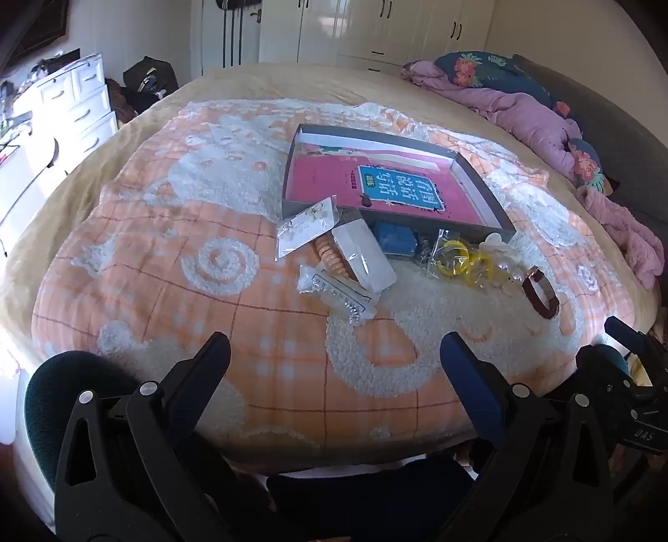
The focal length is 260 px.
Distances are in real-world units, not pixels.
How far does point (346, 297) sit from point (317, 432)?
112 mm

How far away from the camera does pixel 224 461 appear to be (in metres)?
0.150

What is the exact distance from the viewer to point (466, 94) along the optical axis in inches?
42.55

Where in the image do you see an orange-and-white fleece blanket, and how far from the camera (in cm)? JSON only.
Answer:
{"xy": [217, 267], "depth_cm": 22.3}

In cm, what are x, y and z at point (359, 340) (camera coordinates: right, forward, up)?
(2.1, 20.3, -6.1)

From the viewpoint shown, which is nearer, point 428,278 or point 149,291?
point 149,291

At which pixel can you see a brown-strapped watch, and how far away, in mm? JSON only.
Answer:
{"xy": [541, 294], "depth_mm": 261}

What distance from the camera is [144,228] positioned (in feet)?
0.785

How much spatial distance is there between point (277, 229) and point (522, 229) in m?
0.381

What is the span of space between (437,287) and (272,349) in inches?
6.59

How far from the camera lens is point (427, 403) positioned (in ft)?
0.599

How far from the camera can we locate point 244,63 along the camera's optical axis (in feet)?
7.525

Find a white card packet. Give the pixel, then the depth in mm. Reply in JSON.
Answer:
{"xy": [363, 254], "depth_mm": 232}

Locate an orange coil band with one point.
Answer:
(330, 261)

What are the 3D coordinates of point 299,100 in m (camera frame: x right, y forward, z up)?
(-0.093, 0.599, 0.456)

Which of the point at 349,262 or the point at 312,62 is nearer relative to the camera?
the point at 349,262

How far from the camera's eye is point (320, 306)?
0.708 ft

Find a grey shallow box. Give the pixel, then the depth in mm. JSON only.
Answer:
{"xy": [296, 208], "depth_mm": 250}

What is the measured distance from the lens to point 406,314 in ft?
0.733

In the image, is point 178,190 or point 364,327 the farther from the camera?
point 178,190

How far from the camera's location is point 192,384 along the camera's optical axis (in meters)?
0.071

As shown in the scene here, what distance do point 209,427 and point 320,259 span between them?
0.594 feet

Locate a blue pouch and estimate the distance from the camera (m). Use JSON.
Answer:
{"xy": [395, 238], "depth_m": 0.249}
